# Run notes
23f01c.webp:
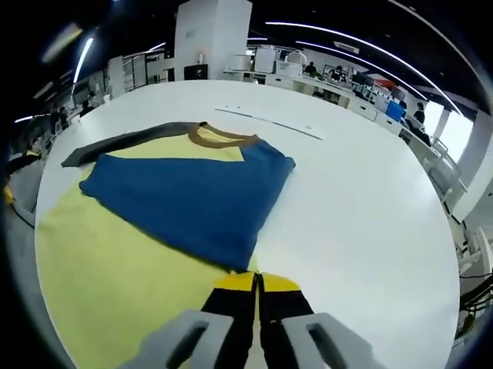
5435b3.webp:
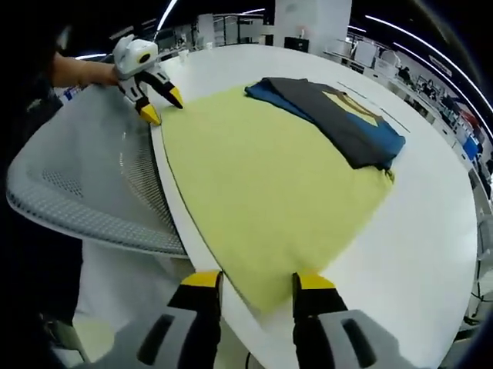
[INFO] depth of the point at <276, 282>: 5 in.
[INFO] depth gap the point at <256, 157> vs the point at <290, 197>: 1 in.
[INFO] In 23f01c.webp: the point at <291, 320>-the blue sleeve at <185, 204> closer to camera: The point at <291, 320>.
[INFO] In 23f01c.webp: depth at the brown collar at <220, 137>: 11 in.
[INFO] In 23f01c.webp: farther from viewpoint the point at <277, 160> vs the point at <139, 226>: The point at <277, 160>.
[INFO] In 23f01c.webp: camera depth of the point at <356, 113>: 25 in.
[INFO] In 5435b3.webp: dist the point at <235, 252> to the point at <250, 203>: 2 in.
